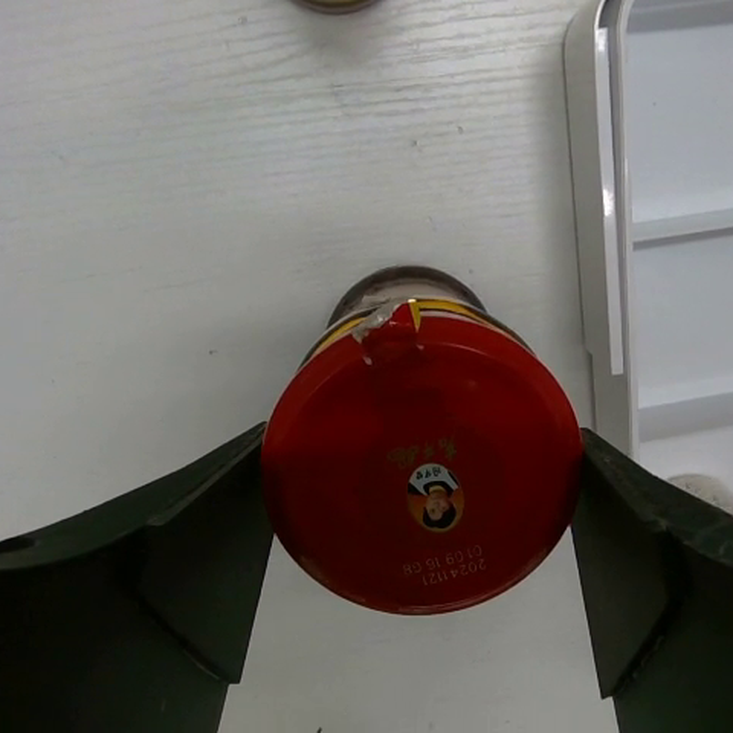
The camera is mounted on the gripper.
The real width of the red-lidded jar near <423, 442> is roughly 6.3 centimetres.
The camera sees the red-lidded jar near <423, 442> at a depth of 11.5 centimetres.
